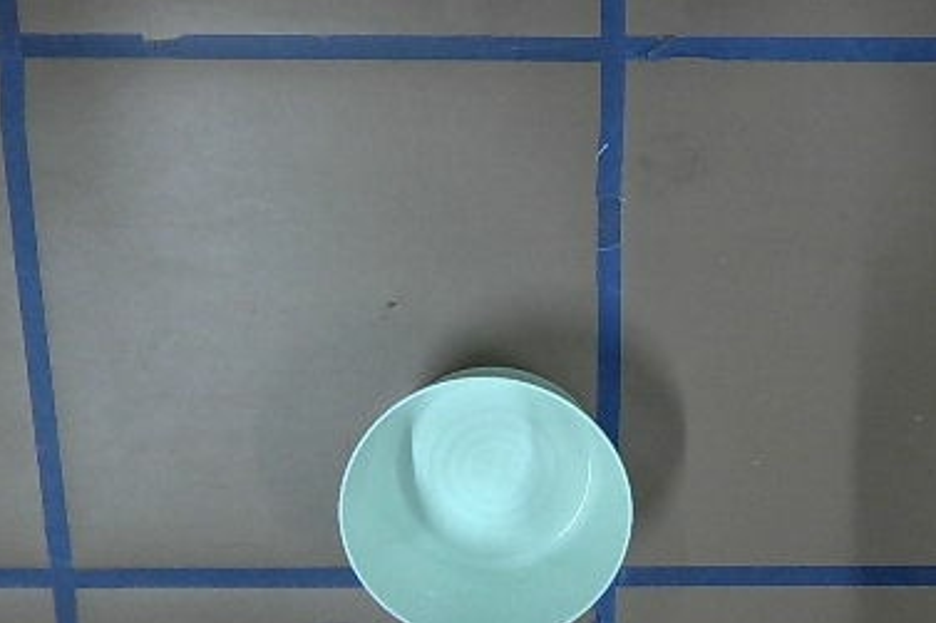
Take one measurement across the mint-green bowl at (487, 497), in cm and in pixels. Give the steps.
Actual size ≈ 11.9 cm
Opposite edges: (357, 575), (613, 447)
Apparent size = √((613 - 357)² + (575 - 447)²) = 286 px
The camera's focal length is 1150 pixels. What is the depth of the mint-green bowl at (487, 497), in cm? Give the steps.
Distance = focal length · actual size / apparent size = 1150 · 11.9 / 286 = 47.8 cm
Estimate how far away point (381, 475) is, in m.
0.500
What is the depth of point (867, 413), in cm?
51.6
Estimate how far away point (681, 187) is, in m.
0.490
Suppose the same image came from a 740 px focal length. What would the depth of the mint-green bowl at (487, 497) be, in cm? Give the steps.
Distance = focal length · actual size / apparent size = 740 · 11.9 / 286 = 30.8 cm
